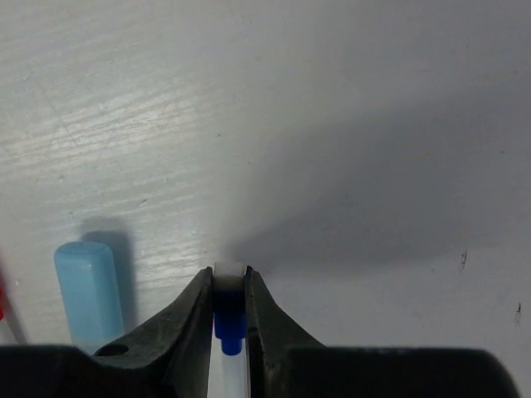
How far is it from the fingertips to the white shaft near (x=233, y=365)? Roughly is fine.
Approximately 43 millimeters.
